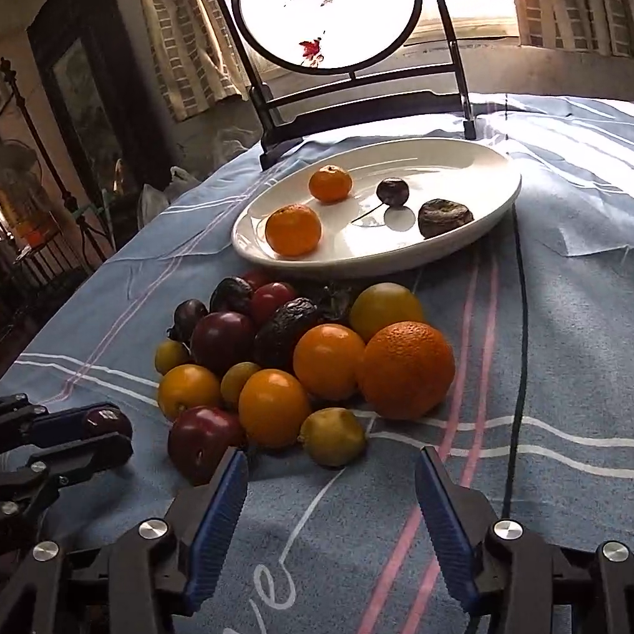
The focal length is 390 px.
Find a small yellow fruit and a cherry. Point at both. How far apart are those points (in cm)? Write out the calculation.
Small yellow fruit: pixel (332, 436), depth ~ 15.7 cm
Cherry: pixel (104, 419), depth ~ 17.1 cm
Offset in the image plane ~ 11.7 cm
Depth offset = 17.1 - 15.7 = 1.4 cm
Distance = sqrt(offset in the image plane**2 + depth offset**2) = sqrt(11.7**2 + 1.4**2) = 11.8 cm
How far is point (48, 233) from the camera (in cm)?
211.5
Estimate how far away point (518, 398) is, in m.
0.15
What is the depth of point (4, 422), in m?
0.16
